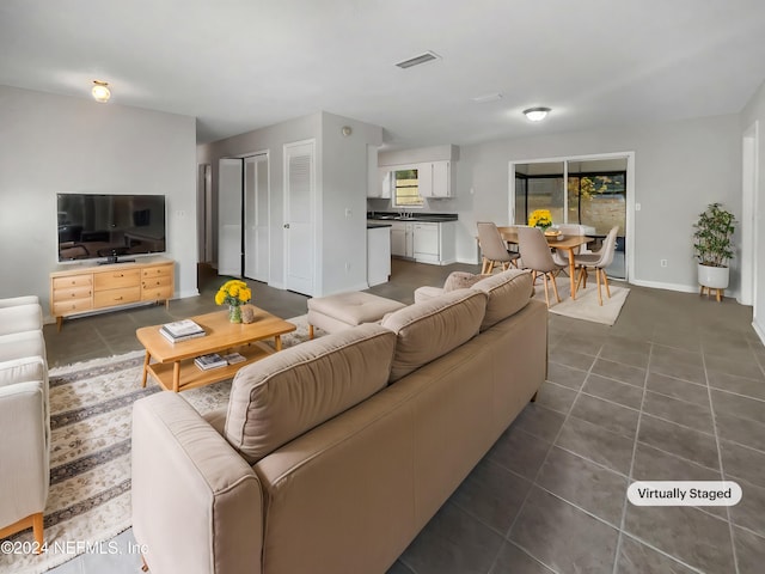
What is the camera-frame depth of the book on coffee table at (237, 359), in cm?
269.5
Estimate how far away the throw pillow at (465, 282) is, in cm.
274.8
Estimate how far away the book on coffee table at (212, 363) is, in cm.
258.9
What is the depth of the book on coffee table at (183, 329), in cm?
261.7
